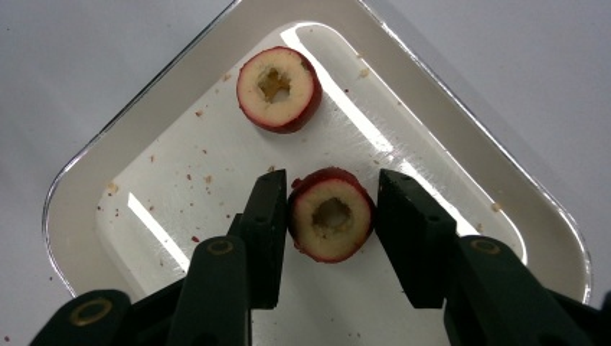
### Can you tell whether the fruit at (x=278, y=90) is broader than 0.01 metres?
yes

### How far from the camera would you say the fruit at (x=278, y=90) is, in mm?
Maybe 108 millimetres.

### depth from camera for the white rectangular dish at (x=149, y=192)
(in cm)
13.1 centimetres.

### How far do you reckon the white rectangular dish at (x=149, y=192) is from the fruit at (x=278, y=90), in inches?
Best guess: 2.8 inches.

